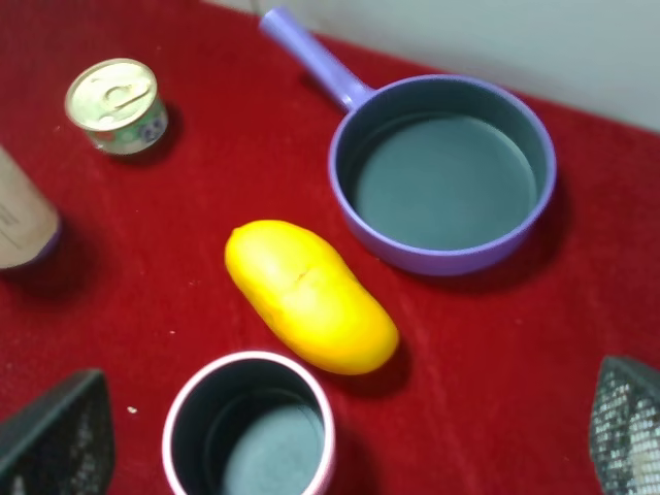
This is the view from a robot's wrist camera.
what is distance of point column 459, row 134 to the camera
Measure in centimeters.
46.6
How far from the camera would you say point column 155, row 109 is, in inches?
18.4
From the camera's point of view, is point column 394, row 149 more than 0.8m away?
No.
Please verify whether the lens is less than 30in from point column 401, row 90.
Yes.
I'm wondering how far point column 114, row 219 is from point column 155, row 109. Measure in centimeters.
8.6
